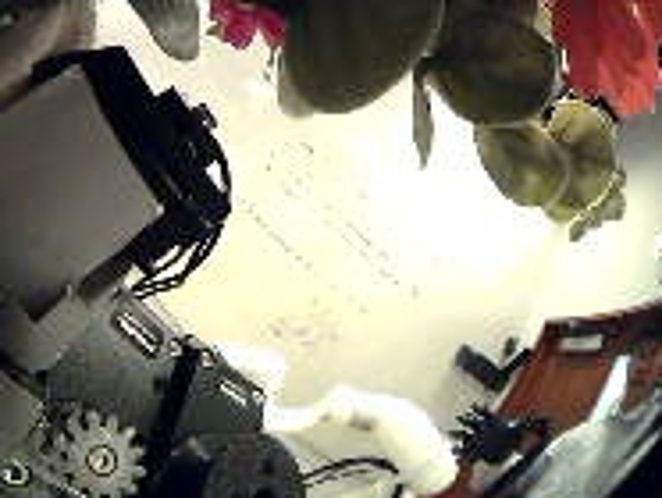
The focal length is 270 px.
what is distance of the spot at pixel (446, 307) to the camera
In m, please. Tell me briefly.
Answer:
Estimated at 1.48 m.
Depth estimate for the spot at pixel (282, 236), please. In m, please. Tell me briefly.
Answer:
Roughly 1.30 m.
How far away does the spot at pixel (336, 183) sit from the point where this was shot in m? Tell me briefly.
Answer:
That's 1.40 m.
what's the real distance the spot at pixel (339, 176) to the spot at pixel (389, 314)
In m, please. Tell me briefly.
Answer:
~0.74 m
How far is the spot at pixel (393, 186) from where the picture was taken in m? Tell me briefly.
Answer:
Maybe 1.48 m.
